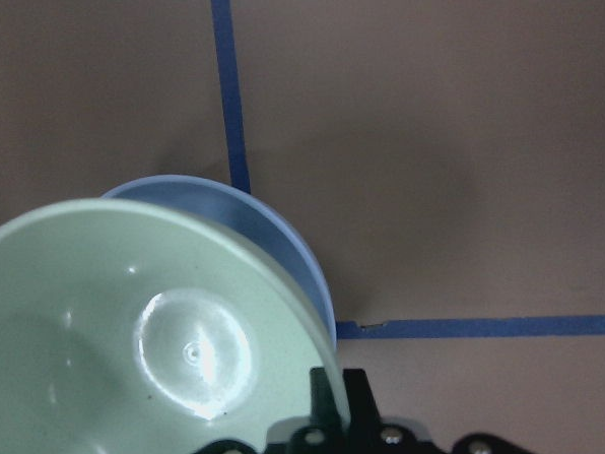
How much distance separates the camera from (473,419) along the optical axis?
9.46 inches

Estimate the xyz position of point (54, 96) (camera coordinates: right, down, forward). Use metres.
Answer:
(-0.139, -0.073, 0.264)

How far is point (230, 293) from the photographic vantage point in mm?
182

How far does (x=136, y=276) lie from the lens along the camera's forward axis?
0.581ft

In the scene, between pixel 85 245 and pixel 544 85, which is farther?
pixel 544 85

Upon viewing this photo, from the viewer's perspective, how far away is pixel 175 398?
0.195 metres

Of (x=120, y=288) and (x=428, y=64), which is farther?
(x=428, y=64)

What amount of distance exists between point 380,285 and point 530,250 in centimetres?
7.3

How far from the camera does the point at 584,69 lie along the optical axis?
0.678 ft

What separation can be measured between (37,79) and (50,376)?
17.4cm

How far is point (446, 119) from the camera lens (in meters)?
0.222

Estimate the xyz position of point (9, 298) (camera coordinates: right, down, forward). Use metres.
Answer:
(-0.098, 0.024, 0.157)

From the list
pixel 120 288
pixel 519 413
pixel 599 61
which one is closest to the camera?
pixel 120 288

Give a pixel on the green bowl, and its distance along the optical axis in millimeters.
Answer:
(129,330), 189 millimeters

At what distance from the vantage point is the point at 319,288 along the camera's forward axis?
9.00 inches

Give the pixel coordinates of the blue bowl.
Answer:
[271,249]

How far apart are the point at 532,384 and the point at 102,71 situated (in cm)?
27.5

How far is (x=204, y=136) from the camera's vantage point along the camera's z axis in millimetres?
249

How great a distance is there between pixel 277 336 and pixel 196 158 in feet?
0.382
